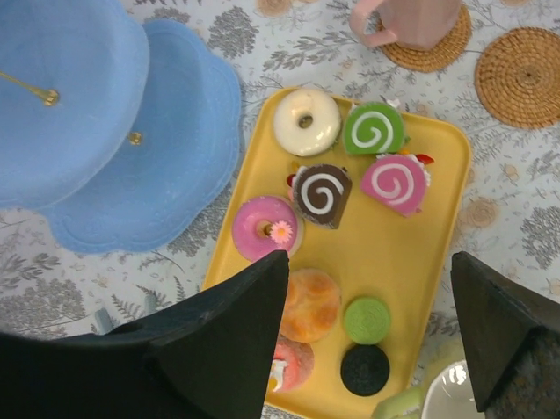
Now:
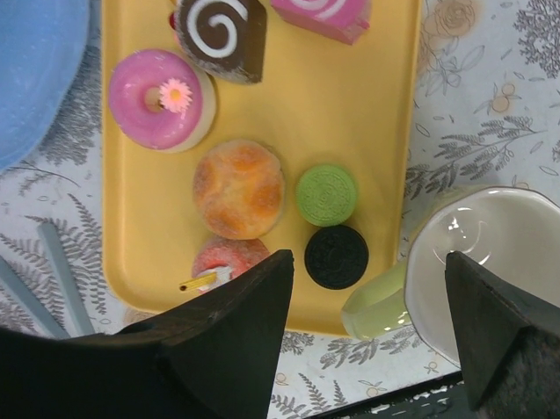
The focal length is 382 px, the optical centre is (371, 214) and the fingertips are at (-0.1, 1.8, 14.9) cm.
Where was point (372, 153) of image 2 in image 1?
[406, 296]
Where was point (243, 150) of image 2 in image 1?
[317, 279]
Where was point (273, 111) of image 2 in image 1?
[341, 250]
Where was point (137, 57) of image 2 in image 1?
[261, 201]
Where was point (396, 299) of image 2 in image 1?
[412, 418]
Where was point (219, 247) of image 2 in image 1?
[281, 344]
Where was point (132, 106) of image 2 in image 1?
[248, 231]
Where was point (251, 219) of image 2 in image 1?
[312, 329]
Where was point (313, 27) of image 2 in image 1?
[383, 204]
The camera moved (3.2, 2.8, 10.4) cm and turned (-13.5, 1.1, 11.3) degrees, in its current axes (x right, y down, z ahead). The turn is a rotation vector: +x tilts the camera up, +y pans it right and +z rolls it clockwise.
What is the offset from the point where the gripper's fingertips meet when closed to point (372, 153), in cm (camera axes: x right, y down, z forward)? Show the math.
Same point in image 1: (406, 296)
Lens distortion: small
Without the rotation = (406, 296) rotated by (13.5, -1.1, -11.3) degrees = (404, 198)
Parallax in y = 198 - 153 = 45 px
Pixels from centre = 198 - 214 = -16 px
Depth = (focal length · move down - pixels from centre · move ahead) / parallax = (382 · 2.8 - (-16) · 10.4) / 45 = (1069.6 - (-166.4)) / 45 = 1236 / 45 = 27.5 cm
Right of the camera = (x - centre x) · depth / focal length = (372 - 371) · 27.5 / 382 = 0.1 cm
Down from the camera = (y - centre y) · depth / focal length = (153 - 214) · 27.5 / 382 = -4.4 cm
Offset = (right, down, depth) - fingertips = (0.1, -4.4, 27.5) - (-0.1, 1.8, 14.9) = (0.2, -6.2, 12.6) cm
Would the fingertips close on that exact spot? no
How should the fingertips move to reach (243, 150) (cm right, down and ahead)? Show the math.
Same point in image 1: (317, 279)
Lens distortion: small
Without the rotation = (317, 279) rotated by (13.5, -1.1, -11.3) degrees = (315, 199)
Parallax in x = 315 - 243 = 72 px
Pixels from centre = 315 - 371 = -56 px
Depth = (focal length · move right - pixels from centre · move ahead) / parallax = (382 · 3.2 - (-56) · 10.4) / 72 = (1222.4 - (-582.4)) / 72 = 1804.8 / 72 = 25.1 cm
Right of the camera = (x - centre x) · depth / focal length = (243 - 371) · 25.1 / 382 = -8.4 cm
Down from the camera = (y - centre y) · depth / focal length = (150 - 214) · 25.1 / 382 = -4.2 cm
Offset = (right, down, depth) - fingertips = (-8.4, -4.2, 25.1) - (-0.1, 1.8, 14.9) = (-8.3, -6.0, 10.2) cm
Would the fingertips close on that exact spot? no
